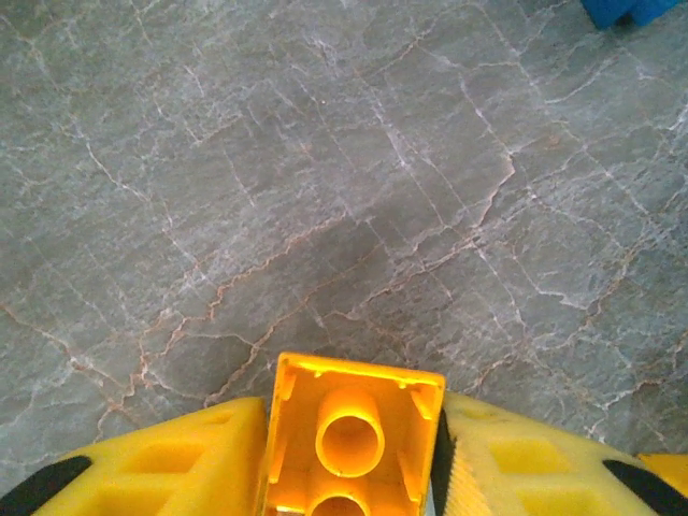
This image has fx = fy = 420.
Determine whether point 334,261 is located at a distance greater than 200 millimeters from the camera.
no

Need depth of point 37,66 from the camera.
101 millimeters

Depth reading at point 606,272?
102 millimeters

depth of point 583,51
100 millimeters

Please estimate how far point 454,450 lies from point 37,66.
125 millimeters

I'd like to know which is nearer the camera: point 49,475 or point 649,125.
point 49,475

